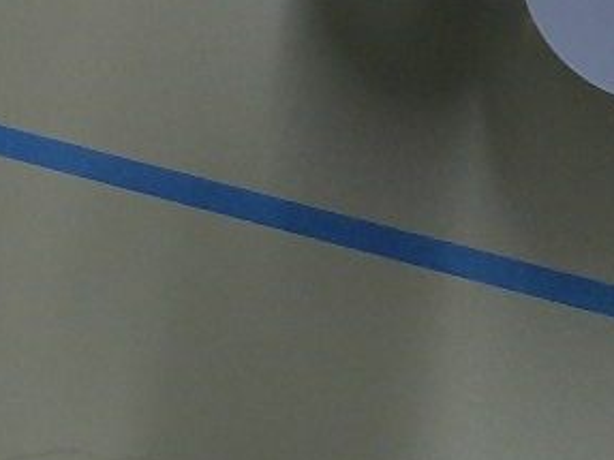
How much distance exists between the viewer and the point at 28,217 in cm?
33.6

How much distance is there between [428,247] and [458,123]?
0.041m

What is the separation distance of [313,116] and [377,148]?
0.024 meters

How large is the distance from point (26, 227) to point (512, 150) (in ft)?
0.534

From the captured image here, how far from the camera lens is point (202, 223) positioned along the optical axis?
32.8 cm

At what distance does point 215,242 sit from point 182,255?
0.038ft

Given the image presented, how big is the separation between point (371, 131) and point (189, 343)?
9.2cm

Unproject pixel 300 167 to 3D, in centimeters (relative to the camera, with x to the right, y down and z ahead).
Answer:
(-0.2, -2.0, 32.3)

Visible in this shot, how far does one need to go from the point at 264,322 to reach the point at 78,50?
0.110 meters

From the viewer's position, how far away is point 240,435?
32.9 centimetres

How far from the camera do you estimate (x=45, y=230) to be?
1.100 ft

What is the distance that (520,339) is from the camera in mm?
315

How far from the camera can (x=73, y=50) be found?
13.09 inches

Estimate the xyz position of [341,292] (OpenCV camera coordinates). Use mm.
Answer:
(11, 20, 323)

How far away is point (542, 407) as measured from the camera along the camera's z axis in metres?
0.315

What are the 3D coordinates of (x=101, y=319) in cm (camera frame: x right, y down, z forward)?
(-6.8, 3.0, 33.4)

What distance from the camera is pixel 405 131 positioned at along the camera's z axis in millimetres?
318

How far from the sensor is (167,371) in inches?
13.04
